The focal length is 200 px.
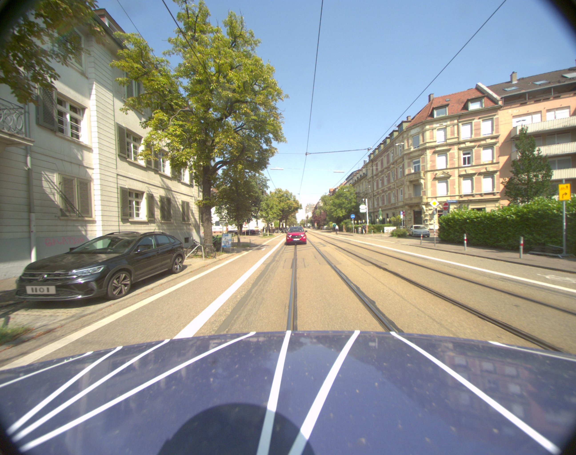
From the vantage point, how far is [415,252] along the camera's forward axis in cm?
1230

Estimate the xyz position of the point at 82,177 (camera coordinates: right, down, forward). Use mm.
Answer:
(-9123, -2302, 8933)

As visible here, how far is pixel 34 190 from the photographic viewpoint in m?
7.29

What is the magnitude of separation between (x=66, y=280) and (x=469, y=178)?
36545mm

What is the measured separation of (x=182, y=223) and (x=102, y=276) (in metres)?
12.8

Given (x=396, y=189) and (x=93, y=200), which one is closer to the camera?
(x=93, y=200)

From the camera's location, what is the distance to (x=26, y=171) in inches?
275

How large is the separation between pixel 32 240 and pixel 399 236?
1096 inches

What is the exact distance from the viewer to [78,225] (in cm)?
871

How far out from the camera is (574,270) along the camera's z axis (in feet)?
22.7

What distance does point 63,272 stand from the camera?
13.6ft

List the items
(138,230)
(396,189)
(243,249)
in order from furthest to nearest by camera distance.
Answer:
(396,189), (243,249), (138,230)

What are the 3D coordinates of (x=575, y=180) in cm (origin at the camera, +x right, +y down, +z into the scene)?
(3175, -543, 2240)

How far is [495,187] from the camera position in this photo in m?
25.3

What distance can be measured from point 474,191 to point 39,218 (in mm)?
38271

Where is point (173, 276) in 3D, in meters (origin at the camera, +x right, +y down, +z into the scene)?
(-4.10, 1.65, 7.17)

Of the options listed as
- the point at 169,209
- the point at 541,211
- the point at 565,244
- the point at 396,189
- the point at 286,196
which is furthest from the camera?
the point at 286,196

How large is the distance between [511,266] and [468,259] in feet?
6.04

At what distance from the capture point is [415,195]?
30001 millimetres

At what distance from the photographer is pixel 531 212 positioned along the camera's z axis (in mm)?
9237

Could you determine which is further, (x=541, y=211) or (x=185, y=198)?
(x=185, y=198)

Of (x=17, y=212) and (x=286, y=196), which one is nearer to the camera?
(x=17, y=212)

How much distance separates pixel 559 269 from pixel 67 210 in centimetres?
1891
